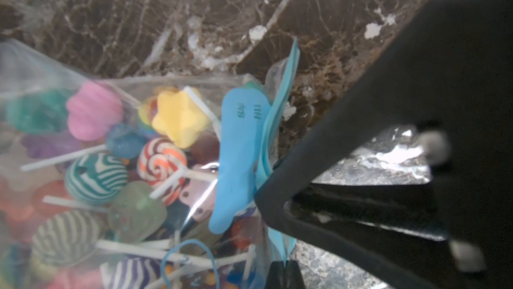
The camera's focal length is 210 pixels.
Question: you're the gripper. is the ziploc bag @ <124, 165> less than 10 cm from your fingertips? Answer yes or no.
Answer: yes

